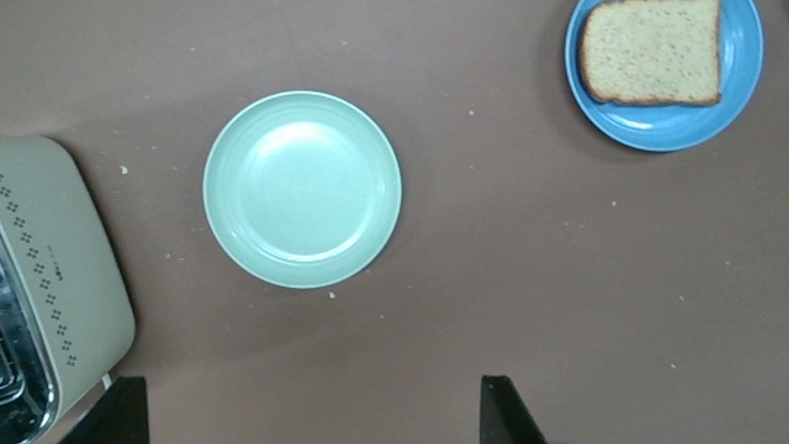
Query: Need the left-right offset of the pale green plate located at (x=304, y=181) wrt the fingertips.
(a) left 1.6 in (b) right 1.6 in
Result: a
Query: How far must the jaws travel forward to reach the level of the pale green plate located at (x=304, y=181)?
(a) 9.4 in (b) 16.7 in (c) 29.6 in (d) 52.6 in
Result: b
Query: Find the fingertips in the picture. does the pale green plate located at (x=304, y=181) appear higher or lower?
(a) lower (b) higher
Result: b
